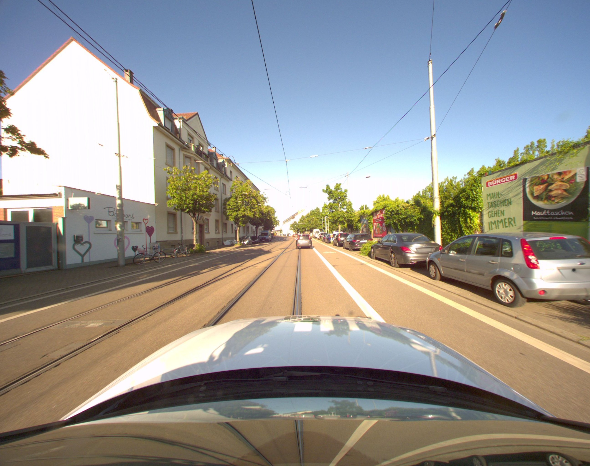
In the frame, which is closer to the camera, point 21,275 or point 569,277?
point 569,277

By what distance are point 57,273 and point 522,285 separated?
55.3 ft

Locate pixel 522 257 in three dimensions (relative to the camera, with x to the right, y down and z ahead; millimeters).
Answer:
(4252, 491, 4196)

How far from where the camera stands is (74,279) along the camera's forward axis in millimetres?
9134

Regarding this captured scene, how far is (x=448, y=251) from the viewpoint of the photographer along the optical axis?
249 inches

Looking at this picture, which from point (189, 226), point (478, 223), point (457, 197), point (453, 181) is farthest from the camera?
point (453, 181)

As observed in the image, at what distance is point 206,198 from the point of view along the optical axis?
2007cm

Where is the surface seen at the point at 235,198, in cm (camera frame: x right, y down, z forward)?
(-968, -489, 3344)

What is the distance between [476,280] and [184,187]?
1979 cm

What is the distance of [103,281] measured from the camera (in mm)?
8825

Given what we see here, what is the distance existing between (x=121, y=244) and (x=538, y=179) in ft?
70.1

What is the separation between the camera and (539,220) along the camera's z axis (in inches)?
284

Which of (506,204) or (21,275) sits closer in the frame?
(506,204)

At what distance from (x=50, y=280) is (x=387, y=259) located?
14255mm

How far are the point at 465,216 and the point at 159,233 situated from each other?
2156 cm

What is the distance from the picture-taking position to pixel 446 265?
6251 millimetres

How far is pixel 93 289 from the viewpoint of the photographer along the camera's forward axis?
7305 millimetres

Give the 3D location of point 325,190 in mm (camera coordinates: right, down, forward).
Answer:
(3433, -5446, 29211)

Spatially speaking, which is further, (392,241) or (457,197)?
(457,197)

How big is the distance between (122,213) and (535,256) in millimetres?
16711

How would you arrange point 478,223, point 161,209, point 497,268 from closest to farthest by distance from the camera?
1. point 497,268
2. point 478,223
3. point 161,209

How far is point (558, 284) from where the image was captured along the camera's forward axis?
3848mm

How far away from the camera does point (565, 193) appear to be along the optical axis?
6.43m
